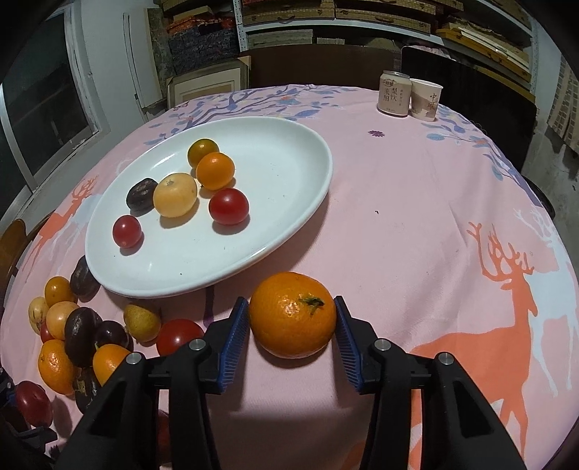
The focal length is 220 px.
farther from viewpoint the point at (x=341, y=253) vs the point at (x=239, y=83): The point at (x=239, y=83)
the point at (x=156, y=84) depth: 106.1 centimetres
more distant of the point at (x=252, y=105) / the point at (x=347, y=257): The point at (x=252, y=105)
